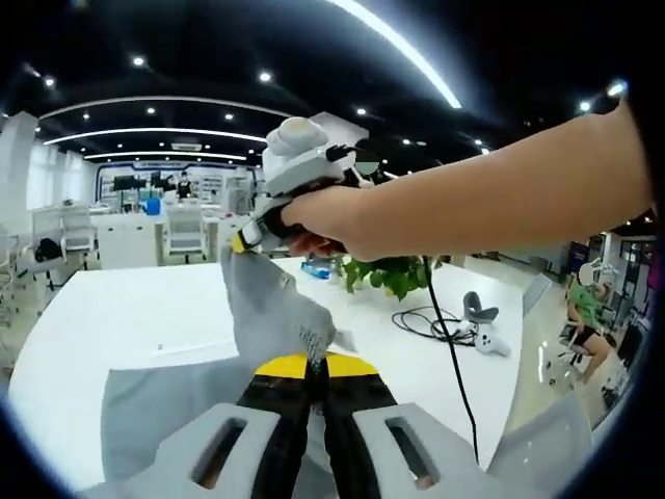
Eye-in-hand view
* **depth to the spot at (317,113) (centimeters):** 337
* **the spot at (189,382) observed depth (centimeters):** 31
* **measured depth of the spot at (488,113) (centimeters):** 215
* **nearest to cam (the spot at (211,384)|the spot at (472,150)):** spot at (211,384)
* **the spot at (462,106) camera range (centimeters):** 224
